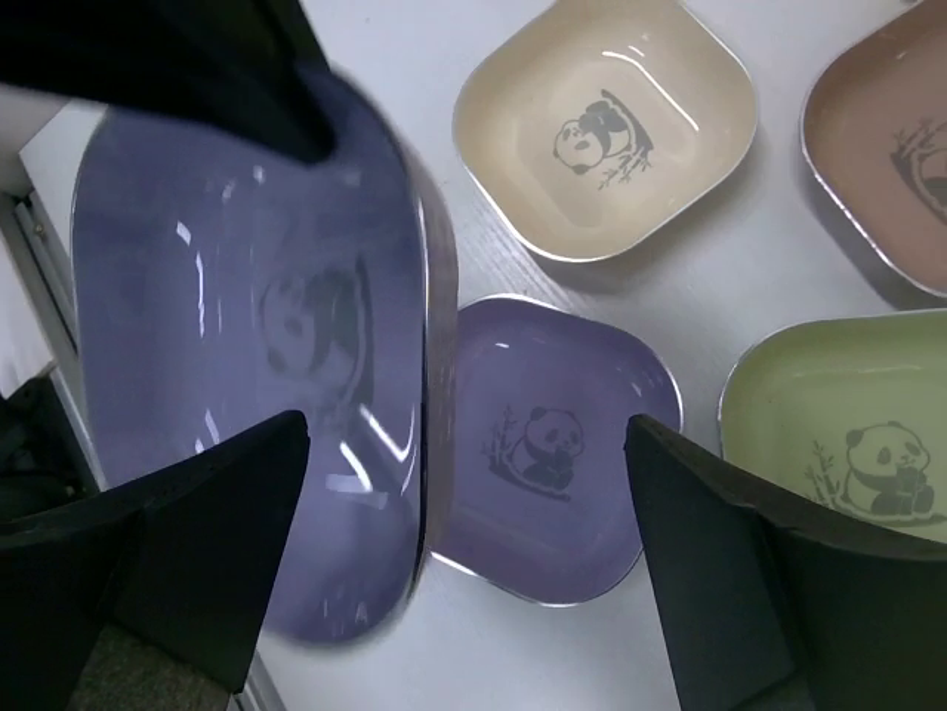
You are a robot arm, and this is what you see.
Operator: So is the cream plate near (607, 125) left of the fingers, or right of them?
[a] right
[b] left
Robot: [a]
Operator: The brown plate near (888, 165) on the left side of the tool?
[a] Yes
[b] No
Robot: [b]
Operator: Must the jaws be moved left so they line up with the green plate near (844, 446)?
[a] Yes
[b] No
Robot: [b]
